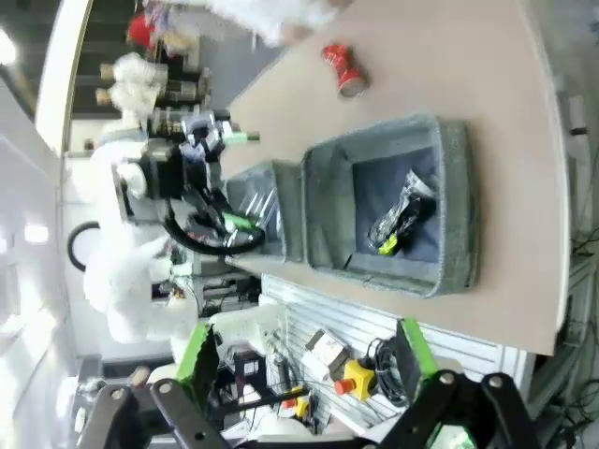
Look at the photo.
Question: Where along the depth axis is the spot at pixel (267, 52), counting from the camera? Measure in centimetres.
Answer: Approx. 264.4 centimetres

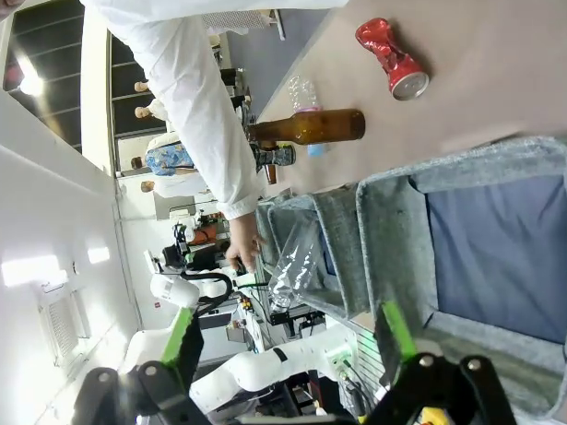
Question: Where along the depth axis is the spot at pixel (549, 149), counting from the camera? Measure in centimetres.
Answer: Approx. 16.6 centimetres

